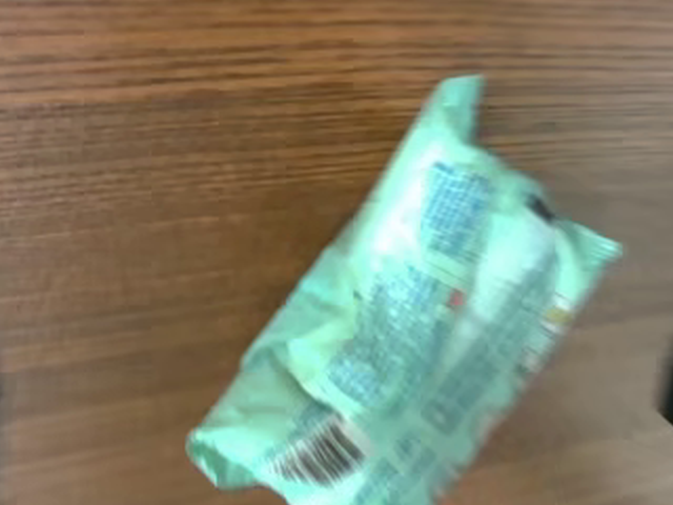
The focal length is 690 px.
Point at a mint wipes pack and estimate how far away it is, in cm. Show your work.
Location: (413, 333)
Edge pixels: (289, 503), (524, 178)
Span in pixels = √((524 - 289)² + (503 - 178)²) = 401 px
Physical span ≈ 10.5 cm
Depth = focal length · physical span / span in pixels = 690 · 10.5 / 401 = 18.1 cm
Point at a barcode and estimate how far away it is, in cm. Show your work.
Location: (324, 455)
Edge pixels: (290, 479), (359, 433)
Span in pixels = √((359 - 290)² + (479 - 433)²) = 83 px
Physical span ≈ 2.1 cm
Depth = focal length · physical span / span in pixels = 690 · 2.1 / 83 = 17.5 cm
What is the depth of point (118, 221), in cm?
17.6
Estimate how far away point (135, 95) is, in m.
0.168
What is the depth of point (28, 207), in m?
0.168
